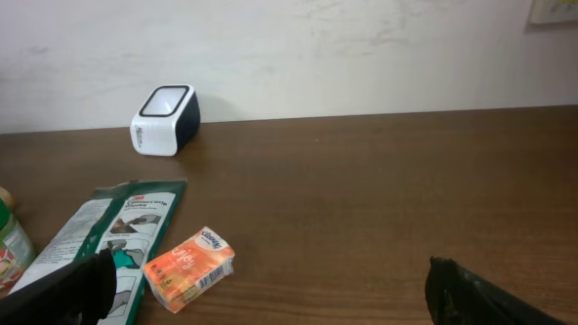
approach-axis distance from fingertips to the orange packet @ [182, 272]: 14 centimeters
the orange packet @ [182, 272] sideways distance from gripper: 7 centimeters to the left
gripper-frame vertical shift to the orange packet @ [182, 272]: 14 centimeters down
